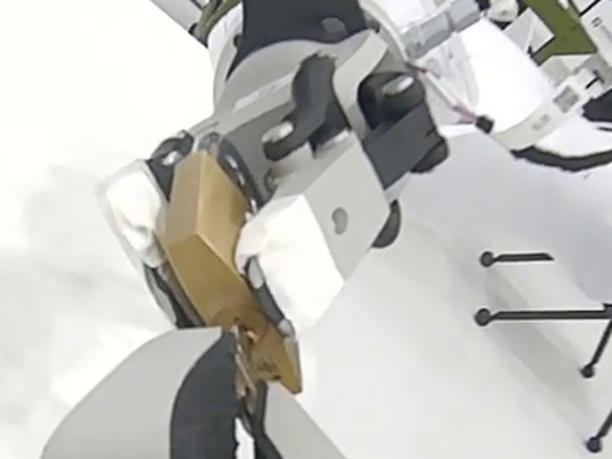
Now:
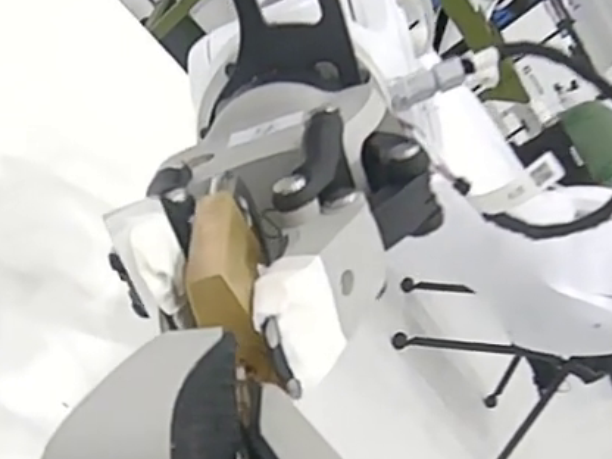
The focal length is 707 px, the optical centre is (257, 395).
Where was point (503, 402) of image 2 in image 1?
[601, 370]
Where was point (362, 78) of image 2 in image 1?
[368, 27]
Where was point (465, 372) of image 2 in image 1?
[558, 343]
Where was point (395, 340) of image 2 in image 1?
[478, 317]
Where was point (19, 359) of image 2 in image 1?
[78, 357]
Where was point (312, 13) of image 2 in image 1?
out of view
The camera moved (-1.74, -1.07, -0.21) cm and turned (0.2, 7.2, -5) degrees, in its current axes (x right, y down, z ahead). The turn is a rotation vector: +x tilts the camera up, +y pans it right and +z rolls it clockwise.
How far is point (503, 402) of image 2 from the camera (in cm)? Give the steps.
Match in image 1: (601, 370)
Lens distortion: small
Corrected for the turn = (601, 370) rotated by (-0.2, -7.2, 5) degrees = (498, 398)
Disparity in x = 498 − 503 = -5 px, too small to triangulate
Estimated depth ≈ 324.9 cm
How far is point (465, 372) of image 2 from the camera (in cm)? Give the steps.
Match in image 1: (558, 343)
Lens distortion: small
Corrected for the turn = (558, 343) rotated by (-0.2, -7.2, 5) degrees = (461, 369)
Disparity in x = 461 − 465 = -4 px, too small to triangulate
Estimated depth ≈ 305.6 cm
